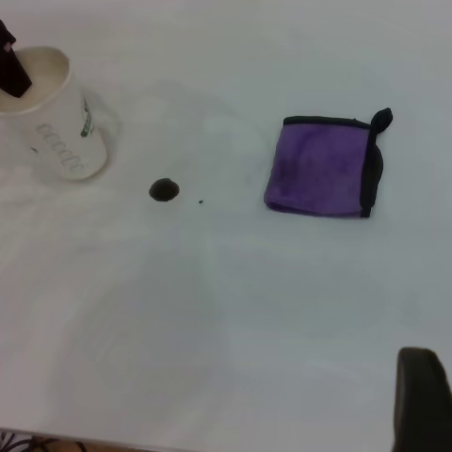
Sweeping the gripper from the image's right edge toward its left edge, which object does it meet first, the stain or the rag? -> The rag.
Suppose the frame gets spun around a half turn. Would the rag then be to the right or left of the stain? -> Left.
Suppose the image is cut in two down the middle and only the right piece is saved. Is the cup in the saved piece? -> No.
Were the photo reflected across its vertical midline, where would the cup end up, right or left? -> Right.
